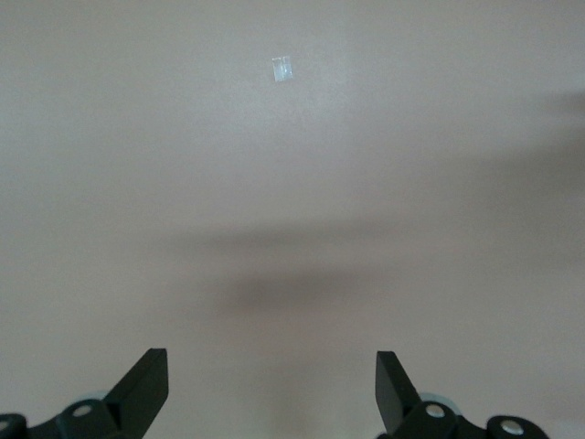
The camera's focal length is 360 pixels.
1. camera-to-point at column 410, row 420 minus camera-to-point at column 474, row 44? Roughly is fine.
-378 millimeters
